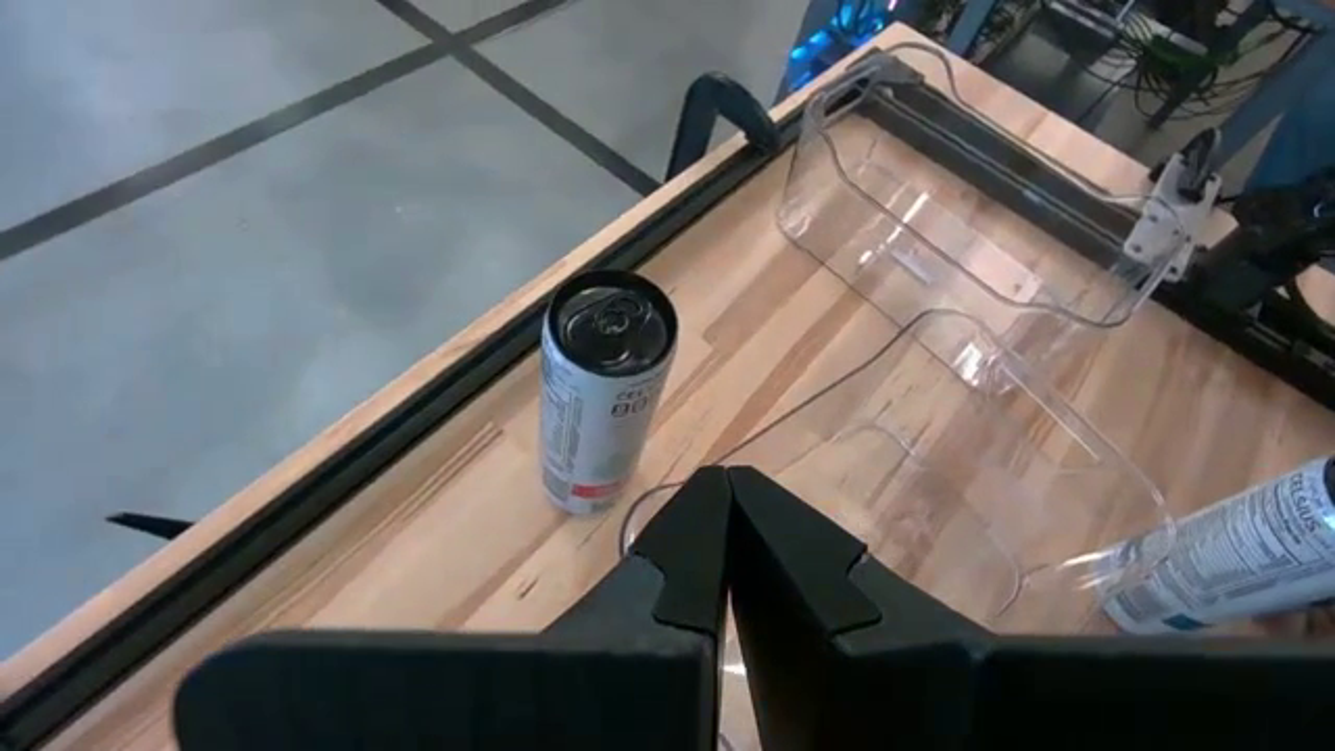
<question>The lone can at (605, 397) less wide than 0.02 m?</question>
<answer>no</answer>
